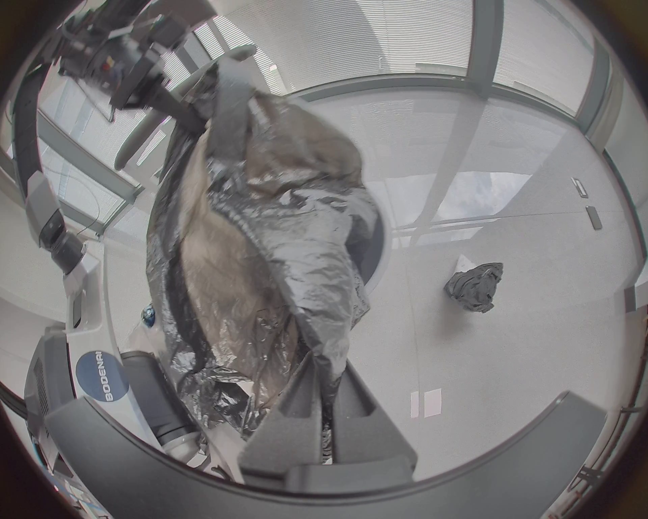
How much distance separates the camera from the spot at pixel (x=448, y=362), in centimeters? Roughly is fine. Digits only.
31

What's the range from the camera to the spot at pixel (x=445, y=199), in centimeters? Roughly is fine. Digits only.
44

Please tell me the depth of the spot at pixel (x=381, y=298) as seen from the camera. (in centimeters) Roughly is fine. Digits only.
41

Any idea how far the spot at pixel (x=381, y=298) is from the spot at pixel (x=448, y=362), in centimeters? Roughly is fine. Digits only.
23

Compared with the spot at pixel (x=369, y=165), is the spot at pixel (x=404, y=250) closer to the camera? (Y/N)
Y

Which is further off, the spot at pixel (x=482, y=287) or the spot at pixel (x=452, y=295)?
spot at pixel (x=452, y=295)

